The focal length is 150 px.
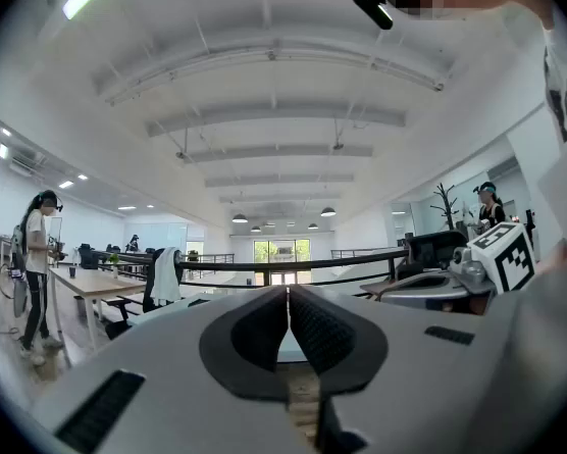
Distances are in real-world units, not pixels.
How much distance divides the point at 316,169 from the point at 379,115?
2757 mm

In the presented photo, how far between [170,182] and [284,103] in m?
3.605

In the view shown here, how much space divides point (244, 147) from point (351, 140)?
2.925m

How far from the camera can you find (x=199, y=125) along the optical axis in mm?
2549

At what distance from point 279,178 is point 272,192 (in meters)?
1.046

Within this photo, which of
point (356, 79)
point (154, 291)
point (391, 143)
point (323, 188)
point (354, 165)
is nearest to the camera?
point (154, 291)

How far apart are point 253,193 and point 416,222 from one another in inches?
253.39

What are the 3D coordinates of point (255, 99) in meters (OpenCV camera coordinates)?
(-0.543, -2.359, 2.297)

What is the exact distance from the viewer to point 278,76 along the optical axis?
184.7cm

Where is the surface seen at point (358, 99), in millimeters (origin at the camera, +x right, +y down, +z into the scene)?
(1449, -2453, 2213)

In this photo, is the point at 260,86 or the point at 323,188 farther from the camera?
the point at 323,188

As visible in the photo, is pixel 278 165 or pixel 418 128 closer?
pixel 418 128

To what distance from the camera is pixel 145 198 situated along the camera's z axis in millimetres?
2981

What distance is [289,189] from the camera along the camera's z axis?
619.4 centimetres

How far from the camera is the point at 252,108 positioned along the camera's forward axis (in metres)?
2.505

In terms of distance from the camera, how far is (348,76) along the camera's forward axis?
1755mm

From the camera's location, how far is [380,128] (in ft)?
9.531

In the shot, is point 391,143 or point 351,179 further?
point 351,179

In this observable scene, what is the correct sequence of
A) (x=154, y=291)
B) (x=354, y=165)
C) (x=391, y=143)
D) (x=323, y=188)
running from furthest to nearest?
(x=323, y=188), (x=354, y=165), (x=391, y=143), (x=154, y=291)

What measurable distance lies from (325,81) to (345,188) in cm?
480.6

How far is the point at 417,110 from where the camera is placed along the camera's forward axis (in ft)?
6.801

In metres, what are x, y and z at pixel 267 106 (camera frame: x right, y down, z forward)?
(-0.326, -2.340, 2.484)

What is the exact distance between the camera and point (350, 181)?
5451mm
